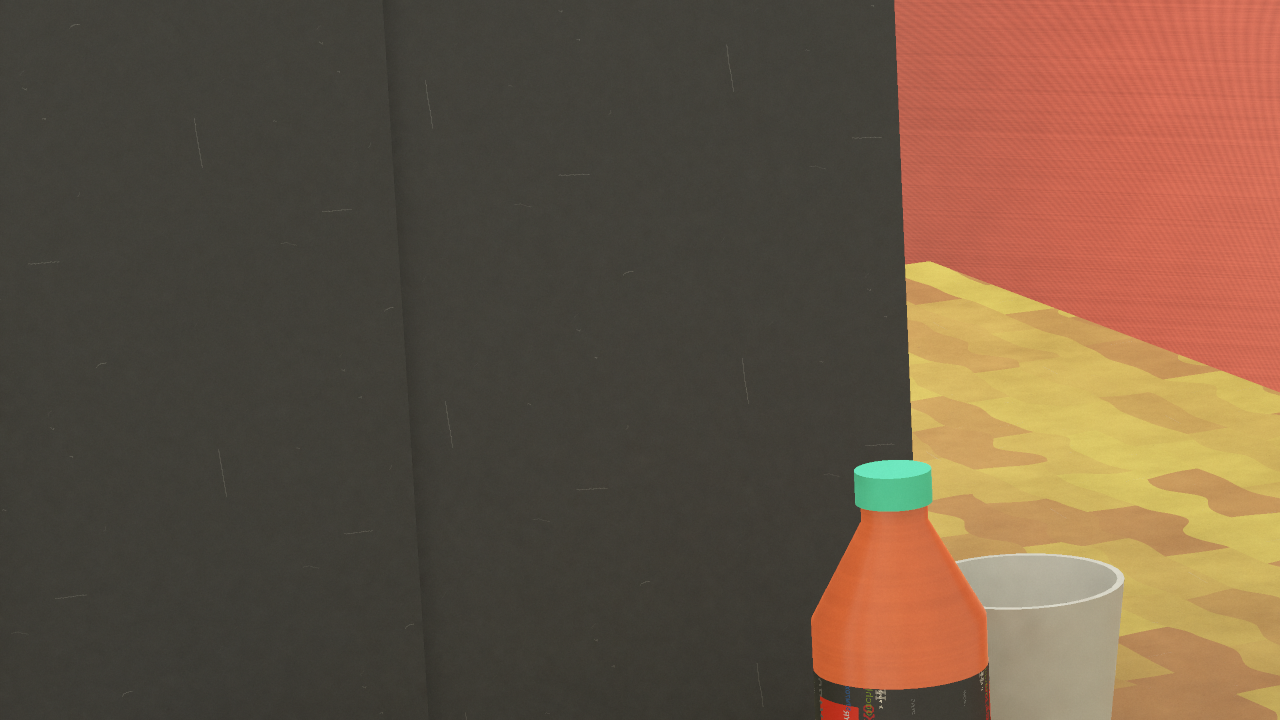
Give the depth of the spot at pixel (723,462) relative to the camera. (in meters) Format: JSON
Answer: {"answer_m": 1.97}
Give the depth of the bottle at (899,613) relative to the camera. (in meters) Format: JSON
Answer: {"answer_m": 1.83}
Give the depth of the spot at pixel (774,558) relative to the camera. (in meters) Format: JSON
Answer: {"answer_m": 1.99}
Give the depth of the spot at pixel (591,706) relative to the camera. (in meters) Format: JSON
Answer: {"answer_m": 1.97}
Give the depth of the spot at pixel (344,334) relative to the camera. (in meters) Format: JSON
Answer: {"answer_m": 1.89}
